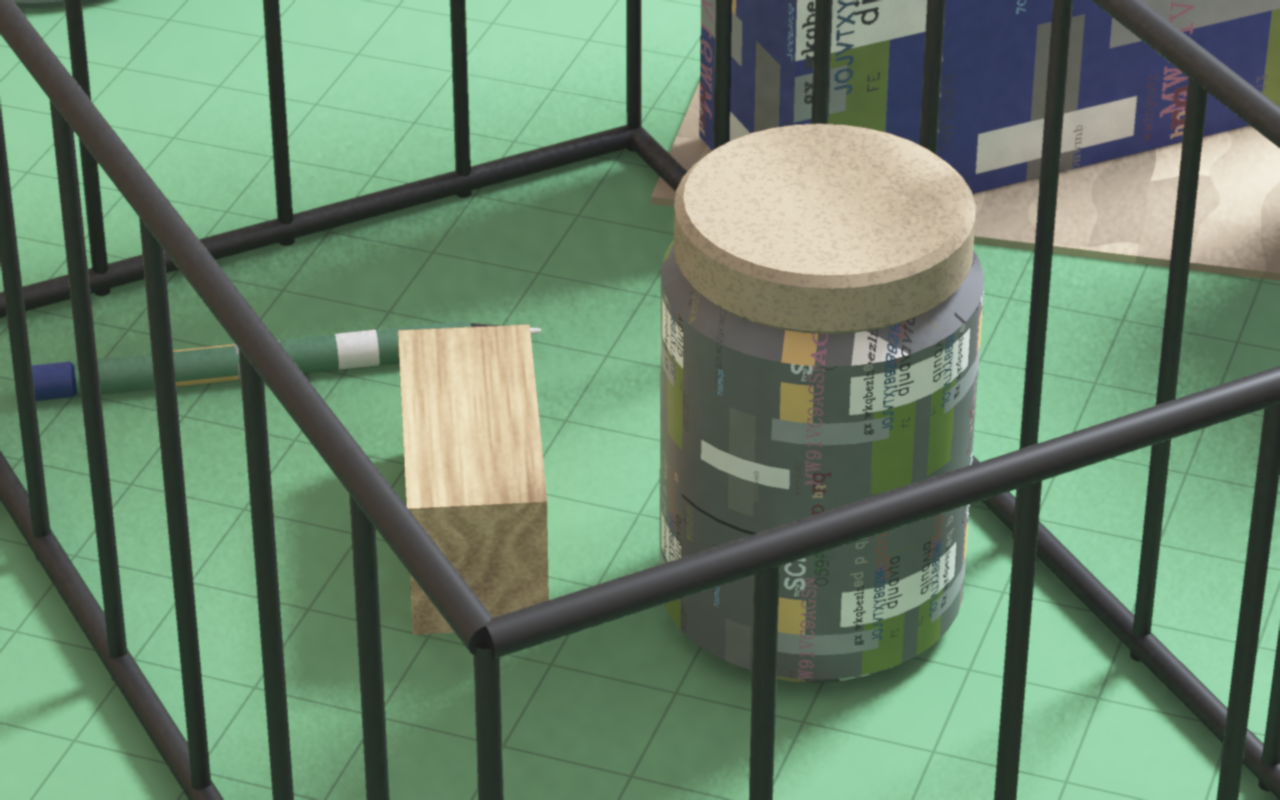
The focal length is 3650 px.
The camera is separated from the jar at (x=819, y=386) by 77.8 centimeters.
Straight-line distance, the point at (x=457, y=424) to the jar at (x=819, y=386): 11.0 centimeters.
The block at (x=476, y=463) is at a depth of 84.0 centimeters.
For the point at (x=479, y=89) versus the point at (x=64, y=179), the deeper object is the point at (x=479, y=89).
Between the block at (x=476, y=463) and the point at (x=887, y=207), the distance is 11.9 centimeters.
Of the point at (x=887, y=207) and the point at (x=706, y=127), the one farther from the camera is the point at (x=706, y=127).
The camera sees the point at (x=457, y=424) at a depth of 85.2 centimeters.
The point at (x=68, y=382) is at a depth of 91.8 centimeters.
